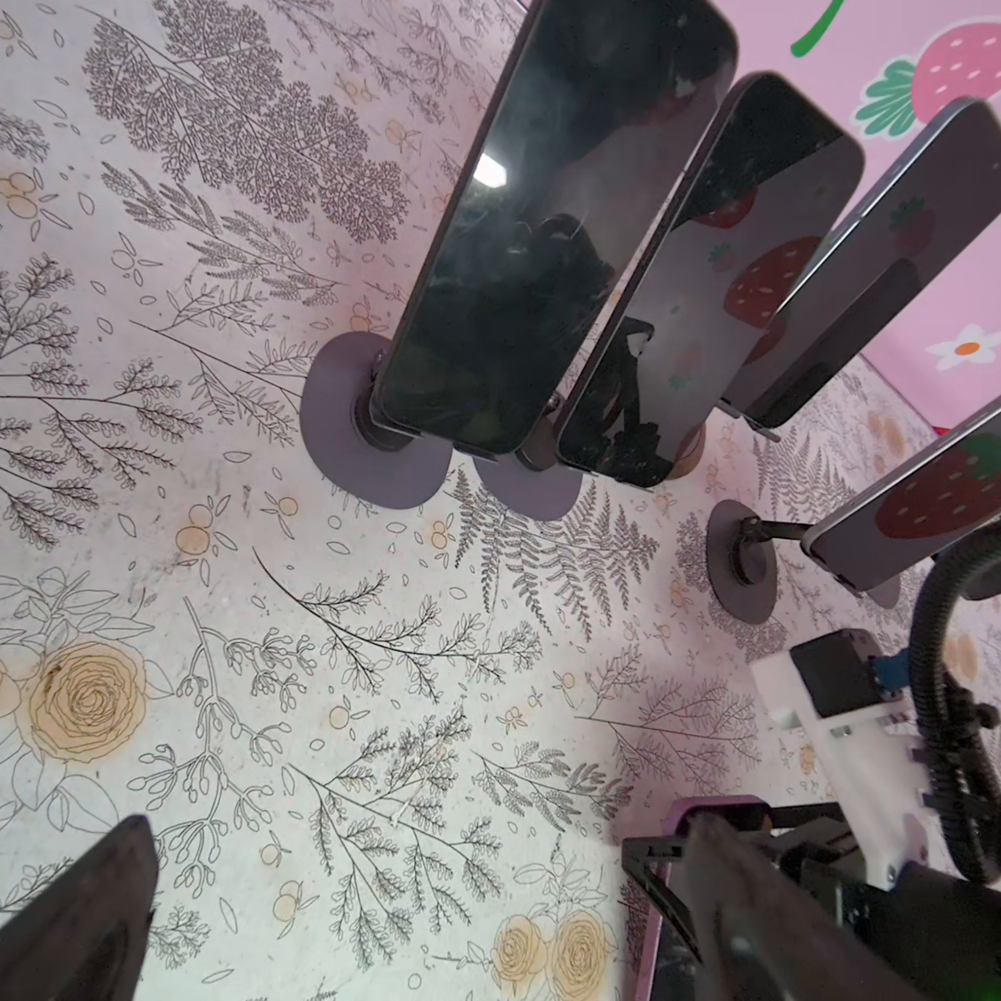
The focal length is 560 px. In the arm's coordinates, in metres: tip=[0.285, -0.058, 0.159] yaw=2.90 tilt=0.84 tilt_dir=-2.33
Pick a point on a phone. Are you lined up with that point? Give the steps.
Phone: pixel (616, 74)
Going straight down, the gripper lands at: (232, 751)
Offset right in the image ≈ 0.067 m
Offset up in the image ≈ 0.188 m
Image right, in the arm's axes = (cos(yaw), sin(yaw)) = (cos(2.90), sin(2.90)) = (-0.971, 0.239)
Image up, in the arm's axes = (-sin(yaw), cos(yaw)) = (-0.239, -0.971)
Move = offset right × image right + offset up × image up = 0.067 × (-0.971, 0.239) + 0.188 × (-0.239, -0.971) = (-0.110, -0.167) m
New position = tip + move = (0.285, -0.058) + (-0.110, -0.167) = (0.175, -0.225) m
Length of the move = √((-0.110)² + (-0.167)²) = 0.200 m
Lined up (within 0.02 m)? 0.200 ≥ 0.02, so no
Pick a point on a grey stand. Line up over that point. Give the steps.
Grey stand: pixel (389, 467)
Going straight down, the gripper lands at: (232, 751)
Offset right in the image ≈ 0.065 m
Offset up in the image ≈ 0.120 m
Image right, in the arm's axes = (cos(yaw), sin(yaw)) = (cos(2.90), sin(2.90)) = (-0.971, 0.239)
Image up, in the arm's axes = (-sin(yaw), cos(yaw)) = (-0.239, -0.971)
Move = offset right × image right + offset up × image up = 0.065 × (-0.971, 0.239) + 0.120 × (-0.239, -0.971) = (-0.092, -0.101) m
New position = tip + move = (0.285, -0.058) + (-0.092, -0.101) = (0.193, -0.159) m
Length of the move = √((-0.092)² + (-0.101)²) = 0.137 m
Lined up before the move (within 0.02 m)? 0.137 ≥ 0.02, so no
